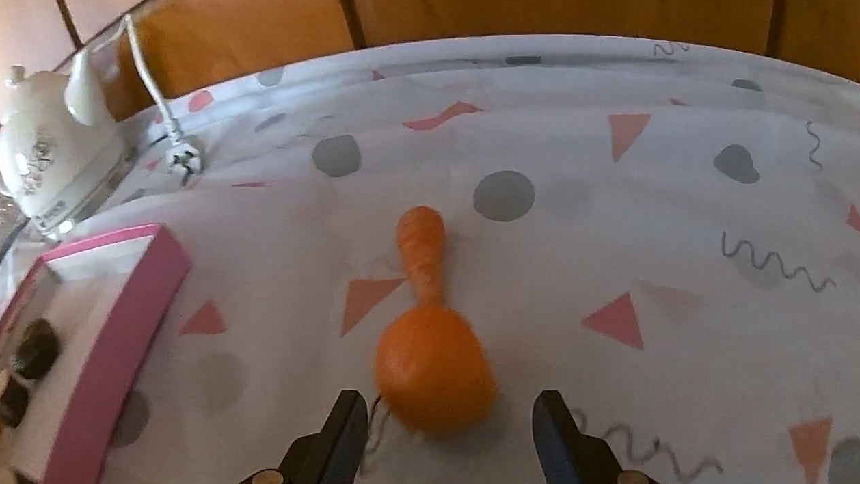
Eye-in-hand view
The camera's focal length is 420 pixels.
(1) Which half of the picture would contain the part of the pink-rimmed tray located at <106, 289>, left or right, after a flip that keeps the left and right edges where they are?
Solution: left
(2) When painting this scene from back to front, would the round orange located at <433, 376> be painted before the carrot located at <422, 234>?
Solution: no
